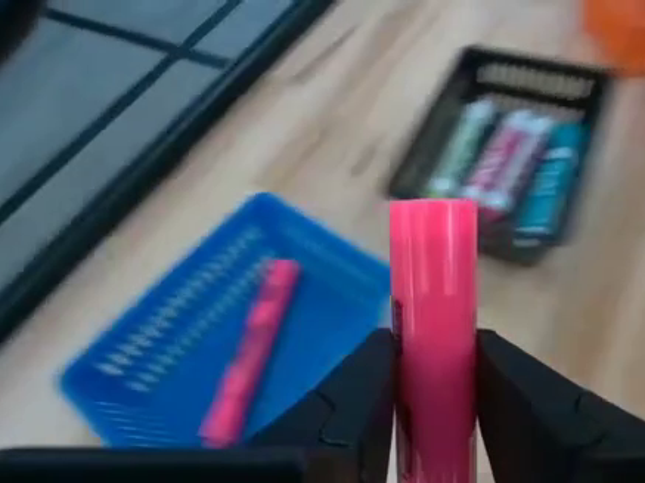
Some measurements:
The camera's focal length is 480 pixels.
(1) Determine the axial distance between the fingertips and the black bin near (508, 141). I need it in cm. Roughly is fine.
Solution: 26 centimetres.
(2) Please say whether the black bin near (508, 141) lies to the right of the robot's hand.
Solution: Yes.
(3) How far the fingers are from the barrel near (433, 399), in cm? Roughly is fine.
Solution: 2 centimetres.
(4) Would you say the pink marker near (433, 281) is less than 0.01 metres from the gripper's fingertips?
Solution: No.
